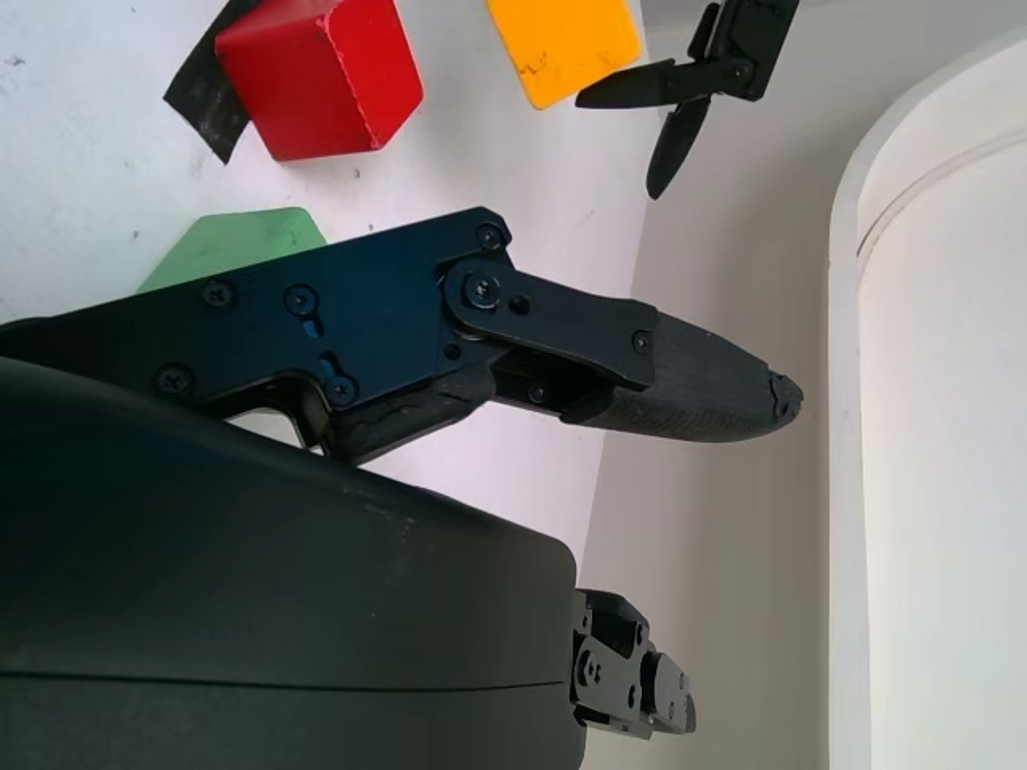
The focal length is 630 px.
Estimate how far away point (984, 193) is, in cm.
122.1
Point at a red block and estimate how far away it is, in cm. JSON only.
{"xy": [323, 71], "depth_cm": 21.0}
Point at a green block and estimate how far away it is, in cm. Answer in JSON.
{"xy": [222, 241], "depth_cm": 20.3}
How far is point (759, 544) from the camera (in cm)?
90.2
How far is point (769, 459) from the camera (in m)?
0.969
